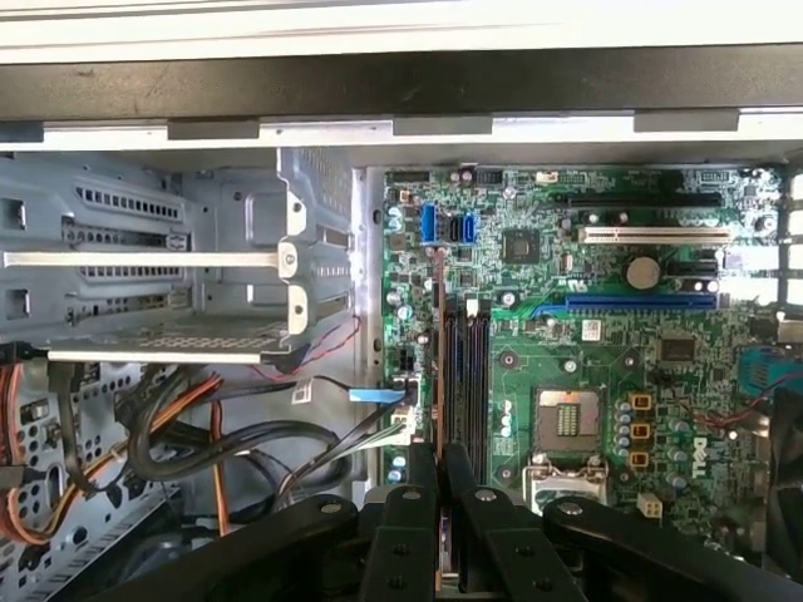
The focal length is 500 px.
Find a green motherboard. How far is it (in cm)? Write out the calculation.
Position in the image: (606, 304)
Edges: (384, 337), (742, 357)
Span in pixels = √((742 − 384)² + (357 − 337)²) = 359 px
Actual span ≈ 22.7 cm
Depth = focal length × actual span / span in pixels = 500 × 22.7 / 359 = 31.6 cm
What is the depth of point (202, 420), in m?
0.340
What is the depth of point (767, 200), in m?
0.300
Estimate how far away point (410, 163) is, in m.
0.309
